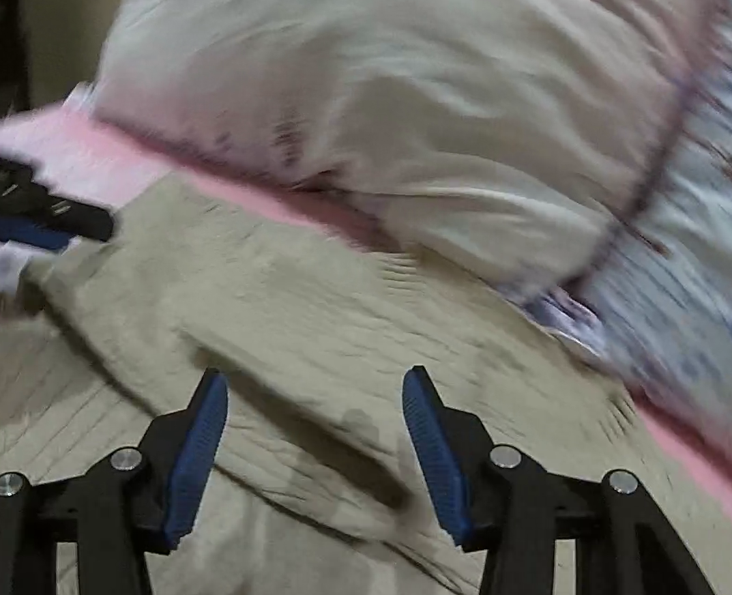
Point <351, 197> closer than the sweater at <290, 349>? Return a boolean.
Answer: False
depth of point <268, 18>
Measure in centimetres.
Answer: 22.9 cm, roughly.
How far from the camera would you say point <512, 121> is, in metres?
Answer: 0.220 m from the camera.
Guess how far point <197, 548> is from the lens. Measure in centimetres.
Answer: Roughly 12.0 cm.
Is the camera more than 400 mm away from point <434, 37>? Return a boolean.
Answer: False
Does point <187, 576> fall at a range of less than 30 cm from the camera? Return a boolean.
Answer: True
